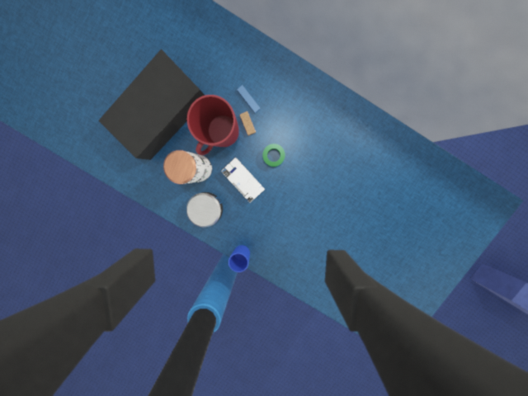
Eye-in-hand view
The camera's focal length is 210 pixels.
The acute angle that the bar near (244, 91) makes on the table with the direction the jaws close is 51 deg.
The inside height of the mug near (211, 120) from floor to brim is 4.2 in.
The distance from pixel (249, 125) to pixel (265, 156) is 3.3 in.
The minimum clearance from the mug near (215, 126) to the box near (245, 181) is 1.3 in.
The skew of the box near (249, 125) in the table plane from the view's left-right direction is 67 deg.
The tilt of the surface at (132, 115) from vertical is 90 deg.
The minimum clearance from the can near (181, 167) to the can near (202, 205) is 1.1 in.
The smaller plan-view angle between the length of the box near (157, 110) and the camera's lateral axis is 44 deg.
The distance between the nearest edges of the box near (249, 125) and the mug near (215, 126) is 0.5 in.
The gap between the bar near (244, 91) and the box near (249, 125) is 0.5 in.
